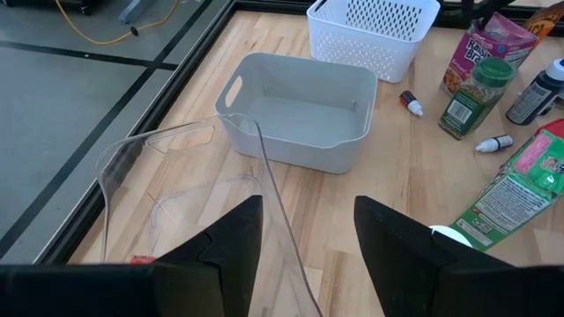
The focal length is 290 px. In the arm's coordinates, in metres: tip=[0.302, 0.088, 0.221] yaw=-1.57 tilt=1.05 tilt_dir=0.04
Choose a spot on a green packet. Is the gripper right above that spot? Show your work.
Green packet: pixel (525, 187)
Going straight down, the gripper lands: below the image
Gap right in the image ≈ 0.184 m
Gap up in the image ≈ 0.079 m
Image right, in the arm's axes = (cos(yaw), sin(yaw)) = (cos(-1.57), sin(-1.57)) = (0.001, -1.000)
Image up, in the arm's axes = (-sin(yaw), cos(yaw)) = (1.000, 0.001)
Move = gap right × image right + gap up × image up = 0.184 × (0.001, -1.000) + 0.079 × (1.000, 0.001) = (0.079, -0.184) m
Goal = tip + move = (0.302, 0.088) + (0.079, -0.184) = (0.381, -0.096) m
Length of the move = √(0.079² + (-0.184)²) = 0.200 m
Lined up (within 0.02 m)? 0.200 ≥ 0.02, so no
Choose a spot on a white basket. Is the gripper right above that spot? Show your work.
White basket: pixel (367, 32)
Going straight down, the gripper lands: below the image
Gap right in the image ≈ 0.108 m
Gap up in the image ≈ 0.379 m
Image right, in the arm's axes = (cos(yaw), sin(yaw)) = (cos(-1.57), sin(-1.57)) = (0.001, -1.000)
Image up, in the arm's axes = (-sin(yaw), cos(yaw)) = (1.000, 0.001)
Move = gap right × image right + gap up × image up = 0.108 × (0.001, -1.000) + 0.379 × (1.000, 0.001) = (0.379, -0.108) m
Goal = tip + move = (0.302, 0.088) + (0.379, -0.108) = (0.681, -0.020) m
Length of the move = √(0.379² + (-0.108)²) = 0.394 m
Lined up (within 0.02 m)? 0.394 ≥ 0.02, so no
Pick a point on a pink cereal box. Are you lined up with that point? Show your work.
Pink cereal box: pixel (504, 40)
Going straight down, the gripper lands: below the image
Gap right in the image ≈ 0.259 m
Gap up in the image ≈ 0.289 m
Image right, in the arm's axes = (cos(yaw), sin(yaw)) = (cos(-1.57), sin(-1.57)) = (0.001, -1.000)
Image up, in the arm's axes = (-sin(yaw), cos(yaw)) = (1.000, 0.001)
Move = gap right × image right + gap up × image up = 0.259 × (0.001, -1.000) + 0.289 × (1.000, 0.001) = (0.289, -0.259) m
Goal = tip + move = (0.302, 0.088) + (0.289, -0.259) = (0.591, -0.171) m
Length of the move = √(0.289² + (-0.259)²) = 0.388 m
Lined up (within 0.02 m)? 0.388 ≥ 0.02, so no
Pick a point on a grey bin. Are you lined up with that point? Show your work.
Grey bin: pixel (308, 97)
Going straight down, the gripper lands: below the image
Gap right in the image ≈ 0.016 m
Gap up in the image ≈ 0.317 m
Image right, in the arm's axes = (cos(yaw), sin(yaw)) = (cos(-1.57), sin(-1.57)) = (0.001, -1.000)
Image up, in the arm's axes = (-sin(yaw), cos(yaw)) = (1.000, 0.001)
Move = gap right × image right + gap up × image up = 0.016 × (0.001, -1.000) + 0.317 × (1.000, 0.001) = (0.317, -0.016) m
Goal = tip + move = (0.302, 0.088) + (0.317, -0.016) = (0.619, 0.072) m
Length of the move = √(0.317² + (-0.016)²) = 0.317 m
Lined up (within 0.02 m)? 0.317 ≥ 0.02, so no
